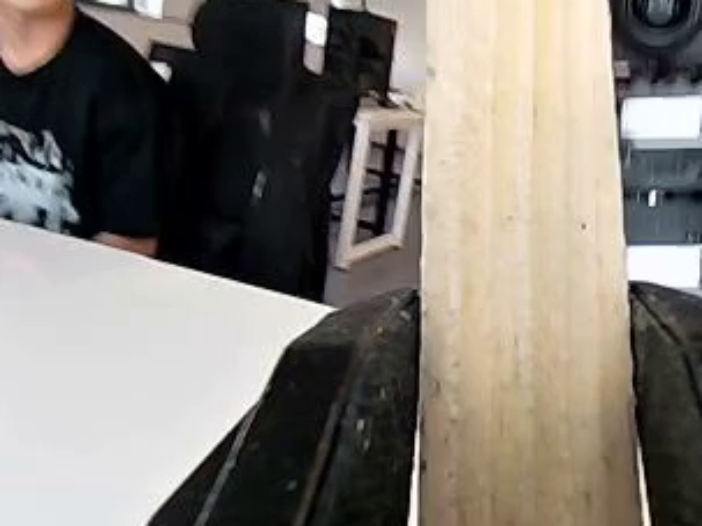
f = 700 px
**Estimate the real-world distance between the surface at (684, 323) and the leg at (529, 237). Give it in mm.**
approx 25 mm

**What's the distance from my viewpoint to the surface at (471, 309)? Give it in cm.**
Roughly 9.2 cm from the viewpoint.

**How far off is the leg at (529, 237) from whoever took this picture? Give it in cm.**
Estimated at 9.4 cm.

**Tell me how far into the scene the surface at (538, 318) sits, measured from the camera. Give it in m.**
0.089 m from the camera.

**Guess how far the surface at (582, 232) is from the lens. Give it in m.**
Around 0.092 m.

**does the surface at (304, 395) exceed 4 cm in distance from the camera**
Yes.

